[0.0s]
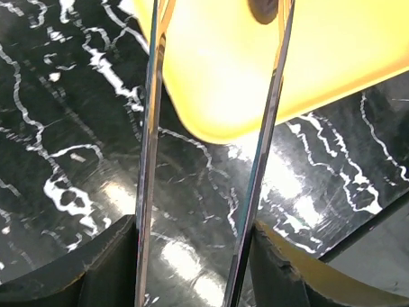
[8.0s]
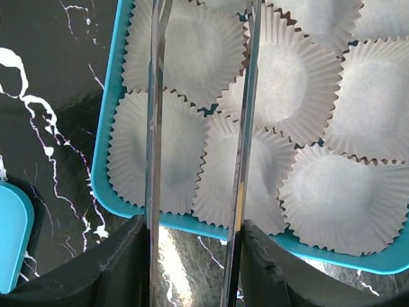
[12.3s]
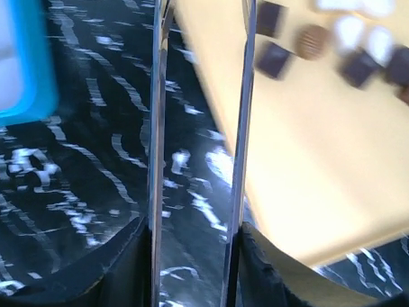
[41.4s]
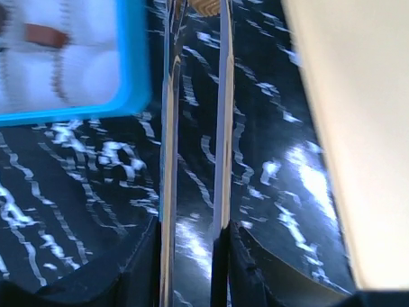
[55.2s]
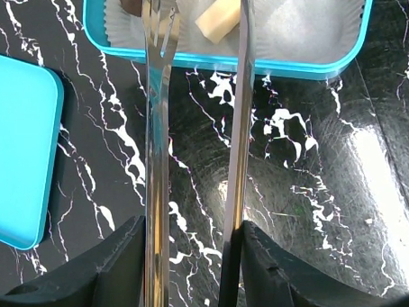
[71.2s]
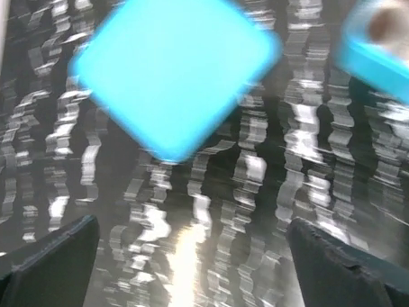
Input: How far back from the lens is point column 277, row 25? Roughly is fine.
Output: 41 centimetres
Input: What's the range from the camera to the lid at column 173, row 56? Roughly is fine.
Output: 42 centimetres
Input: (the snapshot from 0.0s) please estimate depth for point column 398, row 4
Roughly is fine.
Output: 27 centimetres
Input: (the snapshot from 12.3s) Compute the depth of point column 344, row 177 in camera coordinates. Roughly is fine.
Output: 34 centimetres
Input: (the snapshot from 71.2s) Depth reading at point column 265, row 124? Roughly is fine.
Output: 39 centimetres
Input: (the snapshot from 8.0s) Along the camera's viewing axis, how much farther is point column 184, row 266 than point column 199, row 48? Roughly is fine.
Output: 4 centimetres
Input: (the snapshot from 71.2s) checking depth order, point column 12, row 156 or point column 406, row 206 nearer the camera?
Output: Point column 406, row 206
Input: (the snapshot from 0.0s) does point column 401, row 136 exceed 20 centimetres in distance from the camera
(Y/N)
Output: Y
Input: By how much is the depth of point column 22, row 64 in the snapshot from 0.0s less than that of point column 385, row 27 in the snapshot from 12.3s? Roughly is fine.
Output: 7 centimetres
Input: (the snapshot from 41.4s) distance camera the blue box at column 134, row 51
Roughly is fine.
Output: 29 centimetres
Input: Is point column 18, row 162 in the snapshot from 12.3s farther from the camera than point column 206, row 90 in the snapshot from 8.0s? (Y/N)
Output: Y
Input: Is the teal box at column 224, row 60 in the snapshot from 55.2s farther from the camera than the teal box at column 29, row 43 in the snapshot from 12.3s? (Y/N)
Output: N
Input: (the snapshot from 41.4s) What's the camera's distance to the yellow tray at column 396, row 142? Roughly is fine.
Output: 29 centimetres
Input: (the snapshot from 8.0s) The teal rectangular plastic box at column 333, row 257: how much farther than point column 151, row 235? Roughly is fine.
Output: 6 centimetres
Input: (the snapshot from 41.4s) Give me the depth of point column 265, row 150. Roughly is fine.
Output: 31 centimetres
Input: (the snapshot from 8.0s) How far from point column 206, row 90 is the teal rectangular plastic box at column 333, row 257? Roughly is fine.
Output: 12 centimetres
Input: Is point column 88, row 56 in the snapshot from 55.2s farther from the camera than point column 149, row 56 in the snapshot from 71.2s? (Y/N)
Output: N
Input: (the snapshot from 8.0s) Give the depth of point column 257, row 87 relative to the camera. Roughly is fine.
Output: 21 centimetres
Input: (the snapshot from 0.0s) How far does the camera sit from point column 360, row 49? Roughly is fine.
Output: 27 centimetres
